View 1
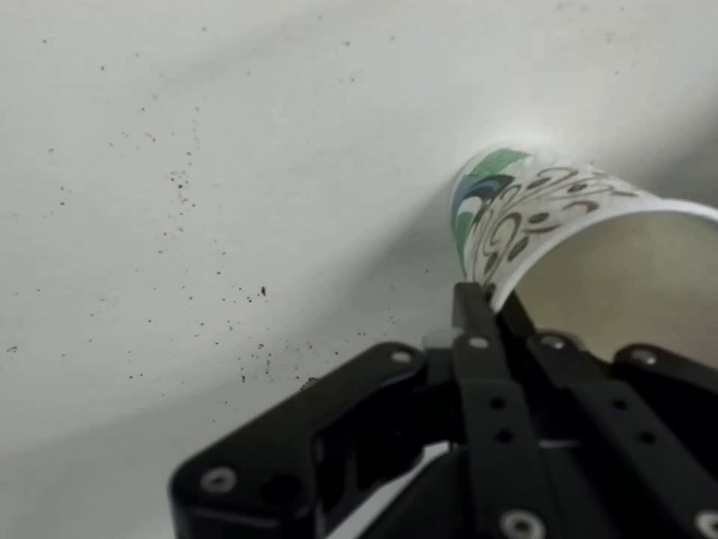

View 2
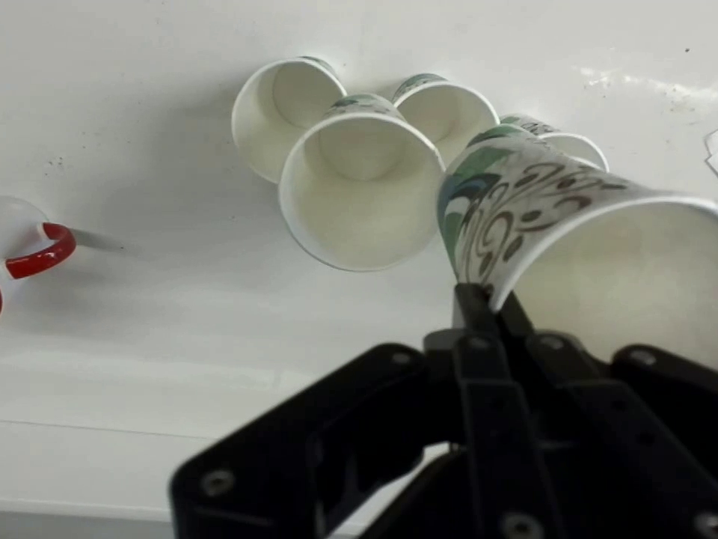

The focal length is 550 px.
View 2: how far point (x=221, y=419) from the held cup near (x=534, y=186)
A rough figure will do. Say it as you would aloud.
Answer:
Fifty-eight centimetres.
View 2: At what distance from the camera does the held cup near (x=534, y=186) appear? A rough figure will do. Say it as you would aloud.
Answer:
Seventeen centimetres.
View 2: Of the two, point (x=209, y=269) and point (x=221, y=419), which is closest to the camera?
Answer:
Point (x=209, y=269).
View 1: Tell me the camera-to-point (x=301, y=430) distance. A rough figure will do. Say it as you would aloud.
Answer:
Ten centimetres.
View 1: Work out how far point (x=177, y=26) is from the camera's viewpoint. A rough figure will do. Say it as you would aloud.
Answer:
Twenty-one centimetres.
